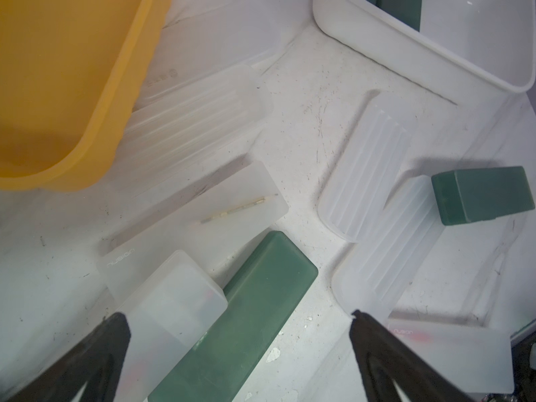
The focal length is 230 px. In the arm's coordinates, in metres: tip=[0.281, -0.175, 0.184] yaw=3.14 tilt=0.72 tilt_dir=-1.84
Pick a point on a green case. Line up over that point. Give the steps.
Green case: pixel (477, 194)
Where the gripper would land: (214, 286)
Offset right in the image ≈ 0.354 m
Offset up in the image ≈ 0.097 m
Image right, in the arm's axes = (cos(yaw), sin(yaw)) = (cos(3.14), sin(3.14)) = (-1.000, 0.002)
Image up, in the arm's axes = (-sin(yaw), cos(yaw)) = (-0.002, -1.000)
Move = offset right · image right + offset up · image up = 0.354 · (-1.000, 0.002) + 0.097 · (-0.002, -1.000) = (-0.354, -0.096) m
Goal = tip + move = (0.281, -0.175) + (-0.354, -0.096) = (-0.073, -0.271) m
Distance to move = √((-0.354)² + (-0.096)²) = 0.367 m
Lined up already (within 0.02 m)? 0.367 ≥ 0.02, so no
